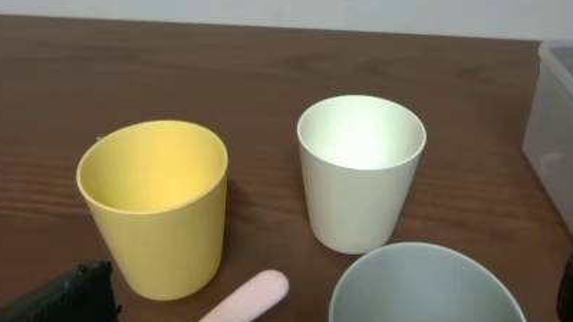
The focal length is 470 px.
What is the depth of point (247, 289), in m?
0.274
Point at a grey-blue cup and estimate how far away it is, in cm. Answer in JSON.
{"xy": [425, 315], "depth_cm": 21.9}
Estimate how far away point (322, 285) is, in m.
0.286
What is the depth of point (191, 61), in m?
0.520
